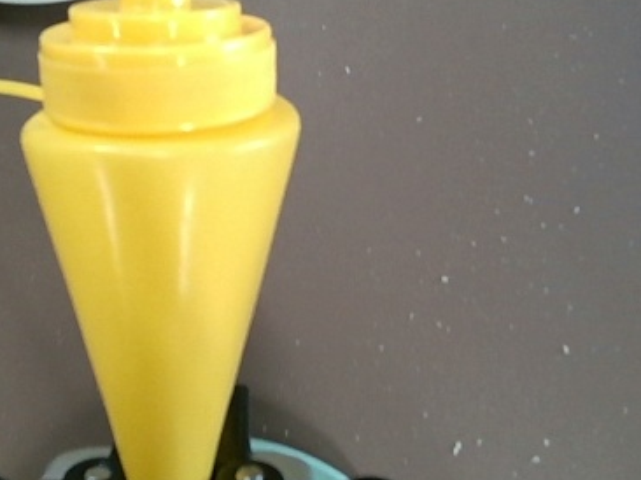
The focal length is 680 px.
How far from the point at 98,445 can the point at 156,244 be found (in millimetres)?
256

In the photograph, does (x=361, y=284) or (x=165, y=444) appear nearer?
(x=165, y=444)

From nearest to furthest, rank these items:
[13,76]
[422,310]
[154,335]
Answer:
[154,335] < [13,76] < [422,310]

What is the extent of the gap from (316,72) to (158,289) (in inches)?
9.03

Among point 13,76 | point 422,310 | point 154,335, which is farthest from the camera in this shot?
point 422,310

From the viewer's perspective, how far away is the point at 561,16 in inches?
12.88

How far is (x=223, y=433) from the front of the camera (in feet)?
0.451

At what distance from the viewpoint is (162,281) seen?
103 mm

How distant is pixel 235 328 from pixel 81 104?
0.048 meters

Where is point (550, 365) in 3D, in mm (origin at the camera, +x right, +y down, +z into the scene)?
(109, 59, 346)

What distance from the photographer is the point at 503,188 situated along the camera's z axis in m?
0.333

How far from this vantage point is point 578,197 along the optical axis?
0.339 meters

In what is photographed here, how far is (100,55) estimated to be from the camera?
0.092m

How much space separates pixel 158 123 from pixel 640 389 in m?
0.325

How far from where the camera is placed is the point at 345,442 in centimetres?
33.8

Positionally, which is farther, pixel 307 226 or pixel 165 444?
pixel 307 226

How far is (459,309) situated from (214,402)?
23.3cm

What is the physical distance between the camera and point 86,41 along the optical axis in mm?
95

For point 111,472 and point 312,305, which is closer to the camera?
point 111,472

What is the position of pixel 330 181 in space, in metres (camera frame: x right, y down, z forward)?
(0.004, -0.028, 0.322)

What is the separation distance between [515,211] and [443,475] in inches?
5.20

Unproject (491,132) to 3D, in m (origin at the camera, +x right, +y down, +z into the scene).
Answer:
(0.080, -0.052, 0.329)

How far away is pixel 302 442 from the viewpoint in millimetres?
335
